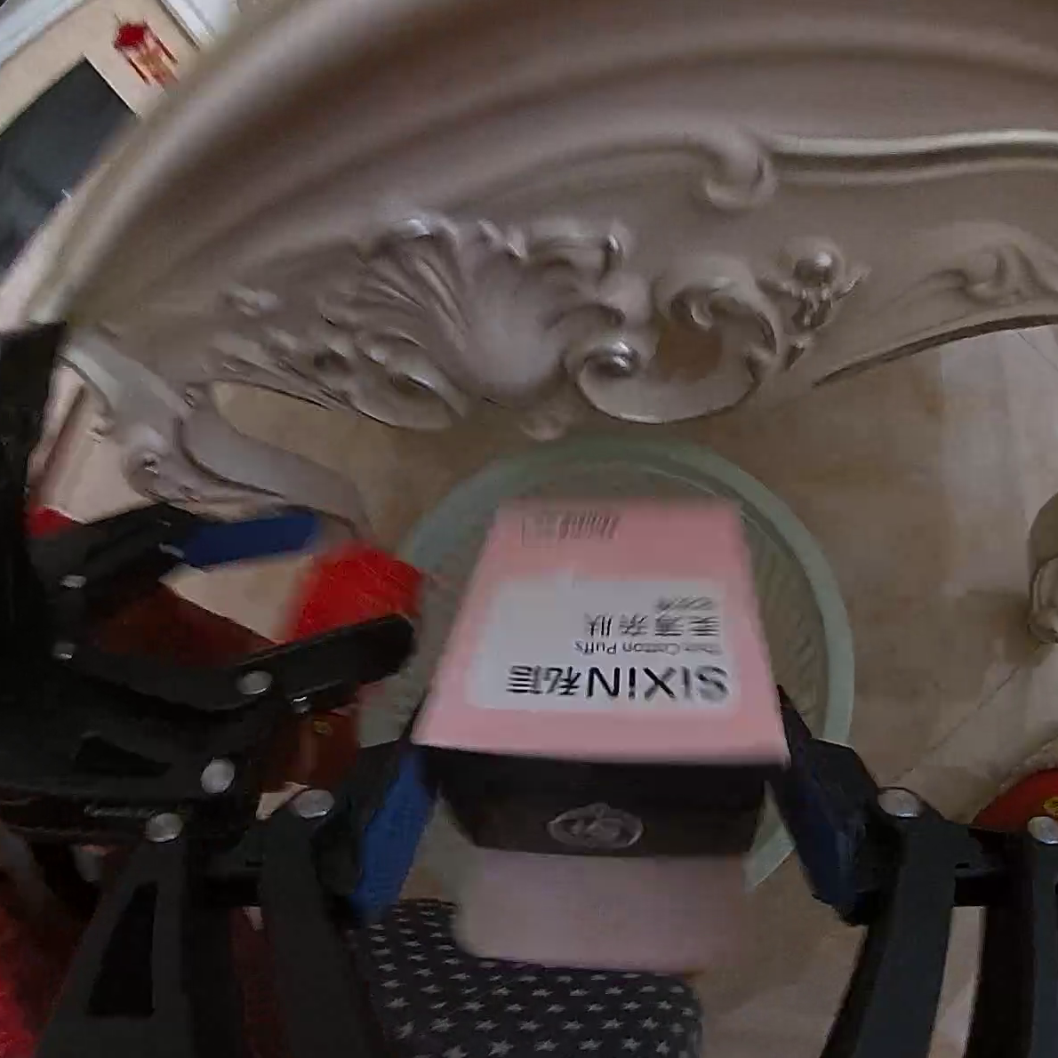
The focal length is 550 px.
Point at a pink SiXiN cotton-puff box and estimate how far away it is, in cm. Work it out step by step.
Position in the image: (606, 627)
Edges: (451, 629), (764, 633)
Size in the image = sqrt((764 - 451)^2 + (633 - 629)^2) = 313 px
Physical size ≈ 6.2 cm
Depth = focal length * physical size / size in the image = 550 * 6.2 / 313 = 10.9 cm
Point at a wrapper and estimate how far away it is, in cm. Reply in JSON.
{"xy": [359, 581], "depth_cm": 17.6}
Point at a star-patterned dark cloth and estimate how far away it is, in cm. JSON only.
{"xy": [528, 1020], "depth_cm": 18.5}
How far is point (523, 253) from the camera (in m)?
0.146
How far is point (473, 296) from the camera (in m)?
0.164
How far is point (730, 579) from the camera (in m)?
0.112
